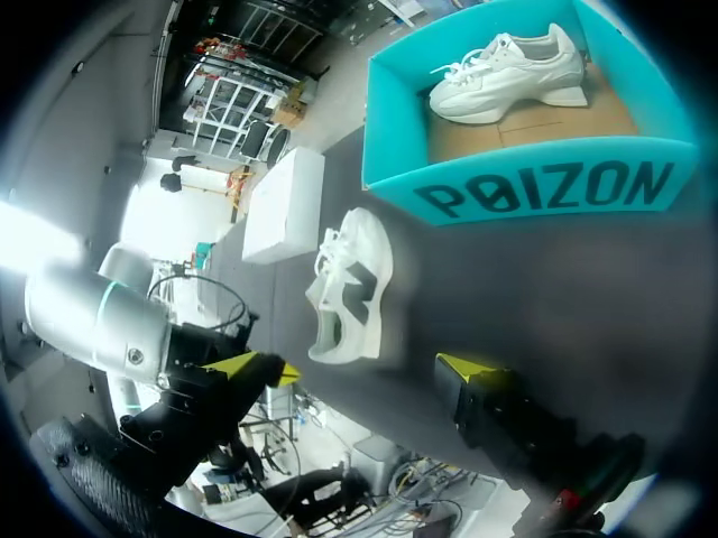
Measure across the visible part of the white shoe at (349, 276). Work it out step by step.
Physical span ≈ 27.9 cm
Edges: (336, 363), (361, 208)
Span in pixels = √((361 - 336)² + (363 - 208)²) = 157 px
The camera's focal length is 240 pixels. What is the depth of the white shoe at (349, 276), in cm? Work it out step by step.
Depth = focal length · physical span / span in pixels = 240 · 27.9 / 157 = 42.6 cm
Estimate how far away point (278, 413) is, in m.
1.876
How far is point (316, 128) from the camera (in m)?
2.423
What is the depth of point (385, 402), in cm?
39.3
